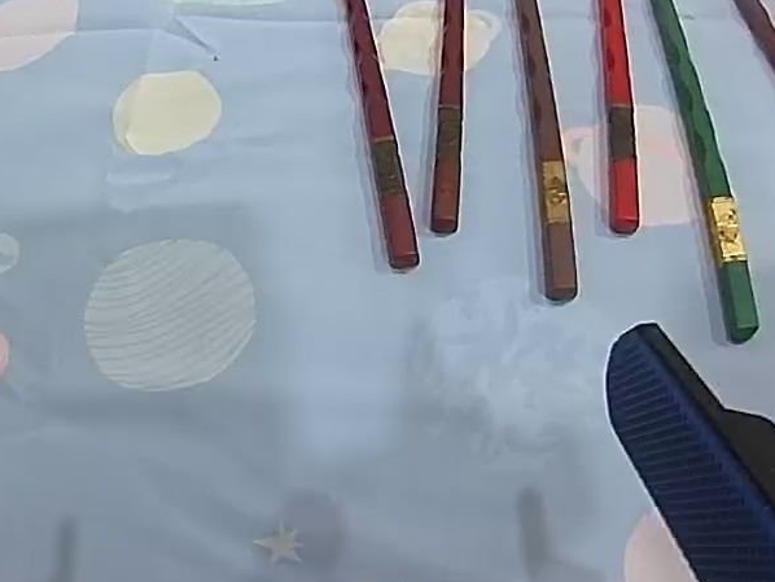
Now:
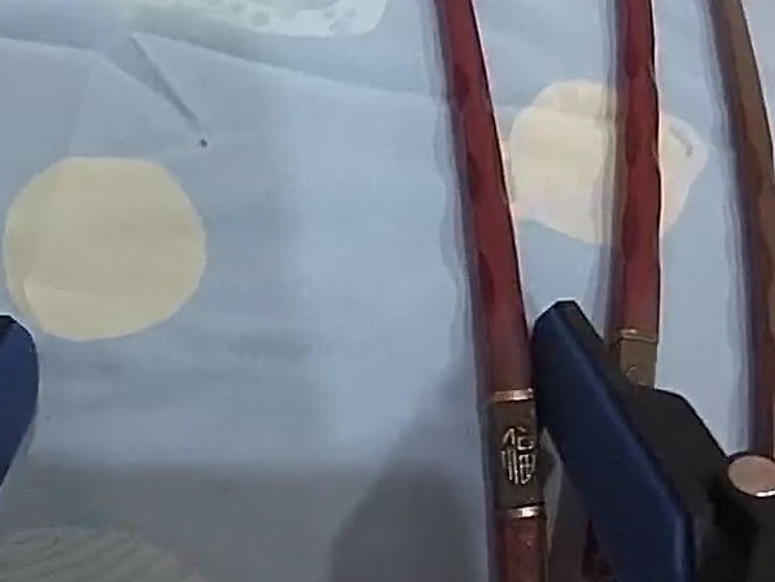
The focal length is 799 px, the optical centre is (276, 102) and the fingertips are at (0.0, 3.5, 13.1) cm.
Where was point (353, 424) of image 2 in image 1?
[303, 170]
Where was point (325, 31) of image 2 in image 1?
out of view
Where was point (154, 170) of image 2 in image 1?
[191, 74]
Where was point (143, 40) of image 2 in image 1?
[181, 19]
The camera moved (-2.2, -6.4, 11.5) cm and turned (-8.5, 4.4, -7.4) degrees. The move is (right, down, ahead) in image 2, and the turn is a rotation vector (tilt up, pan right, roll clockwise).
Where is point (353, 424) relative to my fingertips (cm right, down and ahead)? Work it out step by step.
In image 1: (303, 170)
Lens distortion: large, but it mostly cancels out here
With the camera's turn undone = (303, 170) rotated by (8.5, -4.4, 7.4) degrees = (240, 50)
Parallax in y = 50 - 424 = -374 px
Pixels from centre = 50 - 102 = -52 px
Depth = (focal length * move down - pixels from centre * move ahead) / parallax = (799 * (-6.4) - (-52) * 11.5) / (-374) = (-5113.6 - (-598)) / (-374) = -4515.6 / (-374) = 12.1 cm
Right of the camera ≈ 1.2 cm
Down from the camera ≈ 5.2 cm
From the fingertips = (right, down, depth) - fingertips = (1.2, 5.2, 12.1) - (0.0, 3.5, 13.1) = (1.2, 1.7, -1.0) cm
Between the fingers? maybe
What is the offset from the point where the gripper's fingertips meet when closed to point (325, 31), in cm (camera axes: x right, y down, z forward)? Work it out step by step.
In image 1: out of view, so can't triangulate
Depth by eye ≈ 15.3 cm
Right of the camera = (x - centre x) * depth / focal length = (325 - 276) * 15.3 / 799 = 0.9 cm
Down from the camera = (y - centre y) * depth / focal length = (31 - 102) * 15.3 / 799 = -1.4 cm
From the fingertips = (right, down, depth) - fingertips = (0.9, -1.4, 15.3) - (0.0, 3.5, 13.1) = (0.9, -4.9, 2.2) cm
Between the fingers? no
